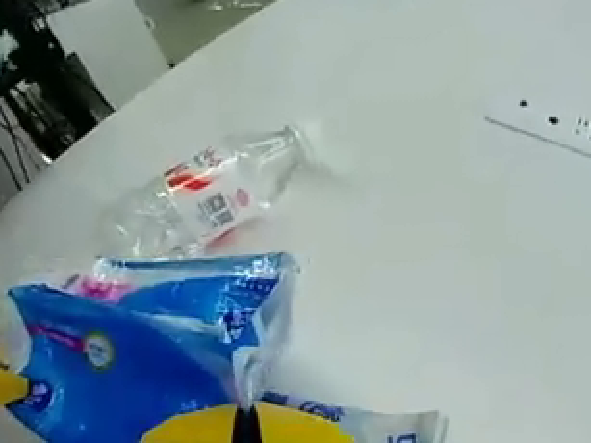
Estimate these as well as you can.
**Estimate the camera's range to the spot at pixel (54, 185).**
Looks like 43.5 centimeters.

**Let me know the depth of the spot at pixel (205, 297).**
It's roughly 15.9 centimeters from the lens.

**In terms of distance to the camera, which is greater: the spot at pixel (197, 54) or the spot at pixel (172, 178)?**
Looks like the spot at pixel (197, 54).

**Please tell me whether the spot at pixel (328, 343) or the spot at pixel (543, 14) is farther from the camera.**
I think the spot at pixel (543, 14).

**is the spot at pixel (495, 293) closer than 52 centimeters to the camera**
Yes

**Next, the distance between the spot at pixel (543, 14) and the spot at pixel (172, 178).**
Around 49.9 centimeters, point to point.

